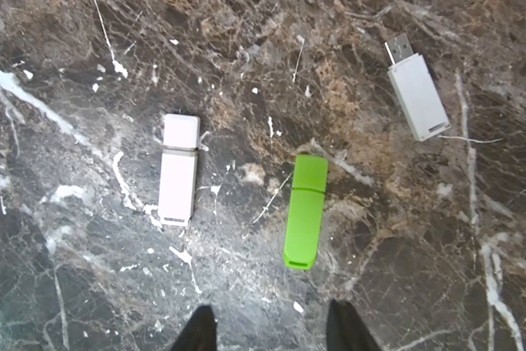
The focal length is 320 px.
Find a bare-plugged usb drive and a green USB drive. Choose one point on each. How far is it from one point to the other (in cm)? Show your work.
Bare-plugged usb drive: at (414, 84), depth ≈ 17.3 cm
Green USB drive: at (308, 187), depth ≈ 17.6 cm
Difference in the image plane ≈ 7.6 cm
Depth difference = 17.6 - 17.3 = 0.3 cm
Straight-line distance = √(difference in the image plane² + depth difference²) = √(7.6² + 0.3²) = 7.6 cm
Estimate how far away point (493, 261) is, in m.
0.186
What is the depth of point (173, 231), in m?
0.187
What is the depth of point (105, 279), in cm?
19.0
